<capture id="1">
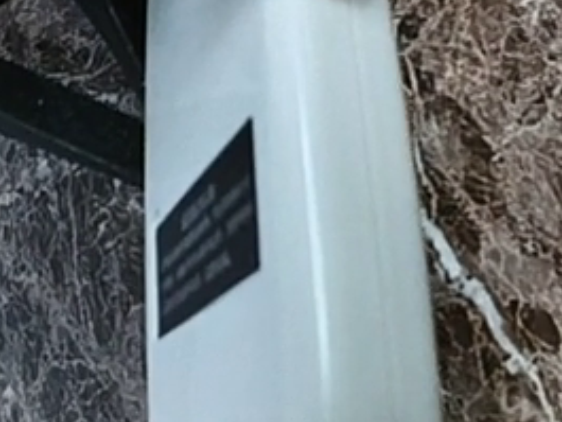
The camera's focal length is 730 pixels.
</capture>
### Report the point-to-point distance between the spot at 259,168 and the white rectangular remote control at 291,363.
2 cm

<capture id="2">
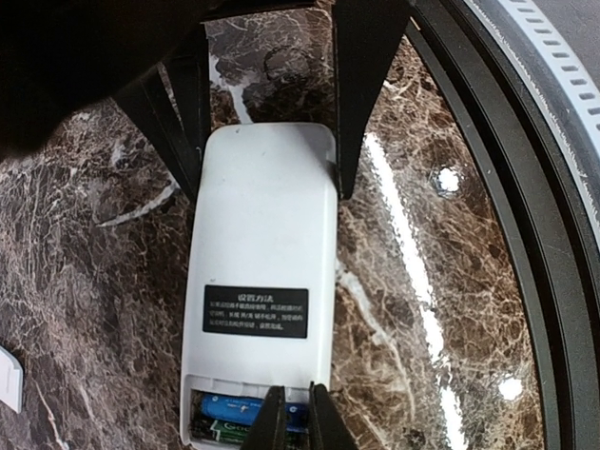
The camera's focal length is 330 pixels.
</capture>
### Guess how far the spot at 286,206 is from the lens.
11 cm

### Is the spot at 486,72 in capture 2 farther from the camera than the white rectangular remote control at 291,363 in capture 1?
yep

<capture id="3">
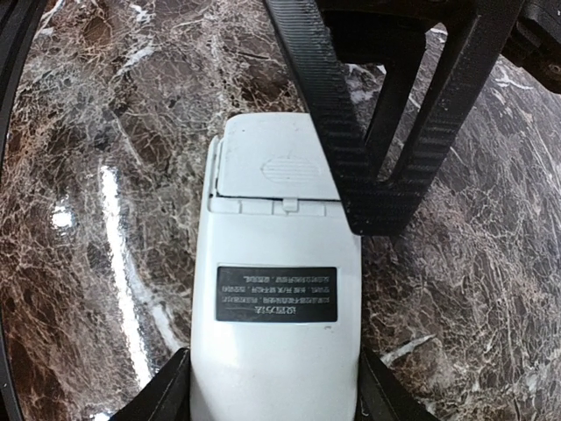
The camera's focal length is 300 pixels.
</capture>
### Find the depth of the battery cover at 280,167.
10 cm

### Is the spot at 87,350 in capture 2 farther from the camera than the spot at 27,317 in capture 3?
yep

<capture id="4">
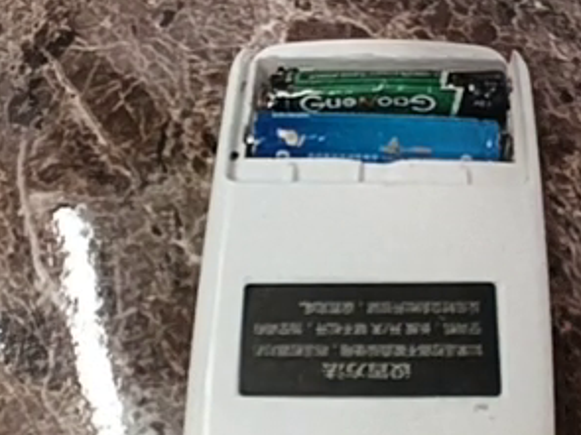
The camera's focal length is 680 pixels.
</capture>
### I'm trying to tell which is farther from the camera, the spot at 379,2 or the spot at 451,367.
the spot at 379,2

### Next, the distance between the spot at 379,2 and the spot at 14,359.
11 cm

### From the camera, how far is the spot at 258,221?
10 cm

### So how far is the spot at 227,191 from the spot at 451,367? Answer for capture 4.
4 cm

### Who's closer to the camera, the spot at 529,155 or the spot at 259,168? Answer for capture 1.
the spot at 259,168

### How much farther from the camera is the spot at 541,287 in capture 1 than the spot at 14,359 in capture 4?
8 cm

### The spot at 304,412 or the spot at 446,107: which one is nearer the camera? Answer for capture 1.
the spot at 304,412

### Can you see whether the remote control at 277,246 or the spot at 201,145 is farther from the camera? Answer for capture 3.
the spot at 201,145

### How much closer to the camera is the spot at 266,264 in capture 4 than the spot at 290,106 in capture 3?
4 cm

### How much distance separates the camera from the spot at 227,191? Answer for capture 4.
11 cm

